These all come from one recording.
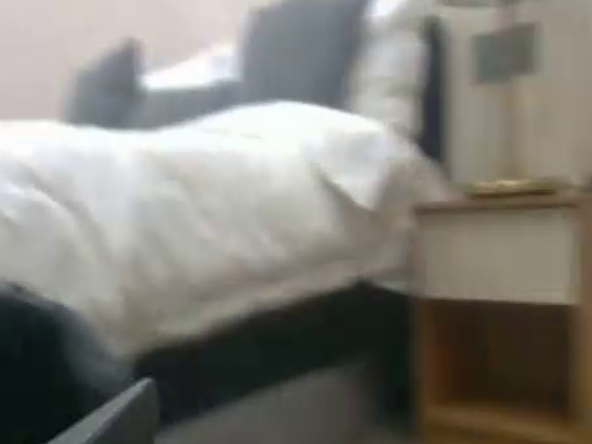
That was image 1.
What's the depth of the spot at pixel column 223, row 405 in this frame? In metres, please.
1.15 m
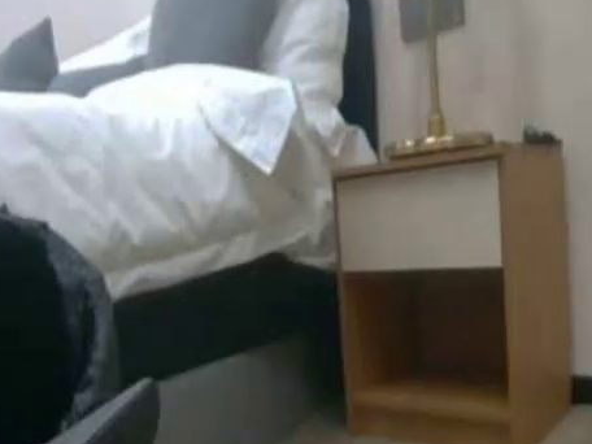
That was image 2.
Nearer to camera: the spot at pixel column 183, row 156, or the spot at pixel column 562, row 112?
the spot at pixel column 183, row 156
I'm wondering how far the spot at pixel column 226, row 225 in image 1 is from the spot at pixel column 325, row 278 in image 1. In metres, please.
0.26 m
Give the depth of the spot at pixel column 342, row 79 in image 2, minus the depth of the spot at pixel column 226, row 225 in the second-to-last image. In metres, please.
0.52 m
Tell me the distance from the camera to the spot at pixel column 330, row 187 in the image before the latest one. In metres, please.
1.28 m
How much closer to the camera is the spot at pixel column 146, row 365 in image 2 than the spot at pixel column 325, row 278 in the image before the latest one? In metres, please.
0.17 m
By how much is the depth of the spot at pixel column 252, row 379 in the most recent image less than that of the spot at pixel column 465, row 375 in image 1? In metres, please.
0.27 m
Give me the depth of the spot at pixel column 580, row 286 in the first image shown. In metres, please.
1.20 m
